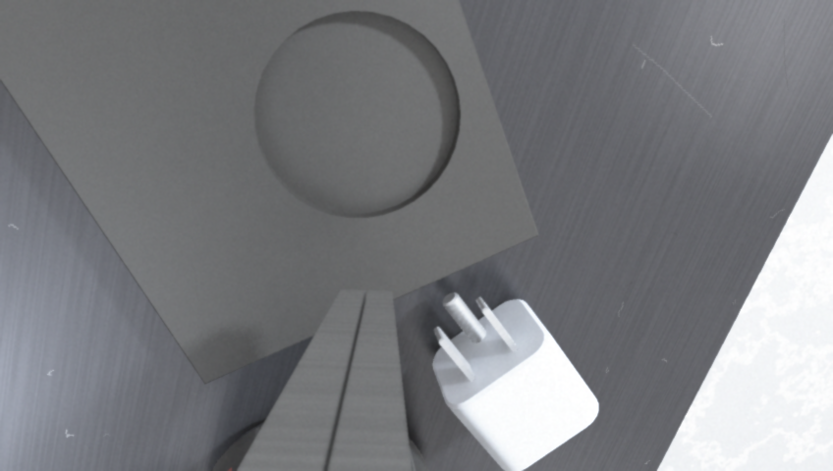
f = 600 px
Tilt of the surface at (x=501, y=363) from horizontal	90 deg
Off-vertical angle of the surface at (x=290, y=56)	90 deg
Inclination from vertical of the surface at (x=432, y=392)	90 deg
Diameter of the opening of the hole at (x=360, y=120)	4.6 cm
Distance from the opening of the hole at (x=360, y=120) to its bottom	0.4 cm
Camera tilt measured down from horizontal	67 deg
